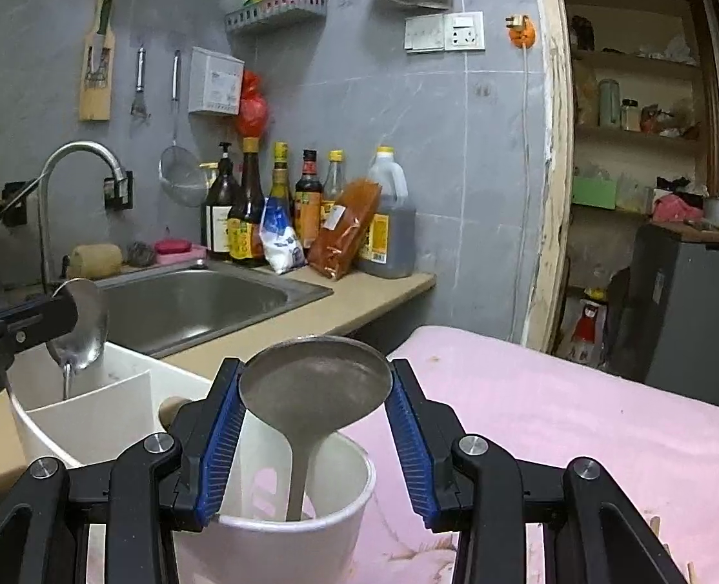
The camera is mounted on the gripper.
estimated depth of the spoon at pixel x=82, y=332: 16.4 cm
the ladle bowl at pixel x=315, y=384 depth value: 10.5 cm
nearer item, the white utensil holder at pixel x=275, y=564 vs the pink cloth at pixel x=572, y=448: The white utensil holder
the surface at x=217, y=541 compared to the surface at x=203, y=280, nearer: The surface at x=217, y=541
